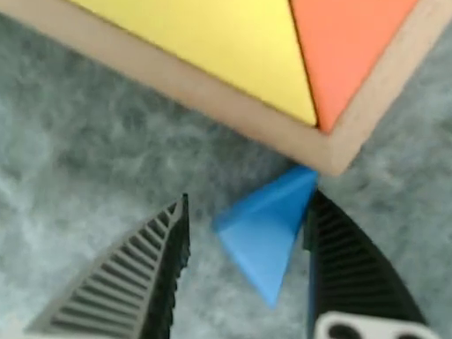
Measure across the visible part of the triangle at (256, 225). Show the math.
Real size: about 2.2 cm
Edge pixels: (222, 214), (295, 239)
Apparent size = sqrt((295 - 222)^2 + (239 - 214)^2) = 77 px
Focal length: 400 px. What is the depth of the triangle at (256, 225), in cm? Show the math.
Distance from the camera = focal length * real size / apparent size = 400 * 2.2 / 77 = 11.4 cm
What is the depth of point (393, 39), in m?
0.092
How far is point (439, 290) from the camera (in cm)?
12.9
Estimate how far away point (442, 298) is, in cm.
13.1
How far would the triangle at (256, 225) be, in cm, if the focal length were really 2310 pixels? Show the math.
Distance from the camera = focal length * real size / apparent size = 2310 * 2.2 / 77 = 66.0 cm
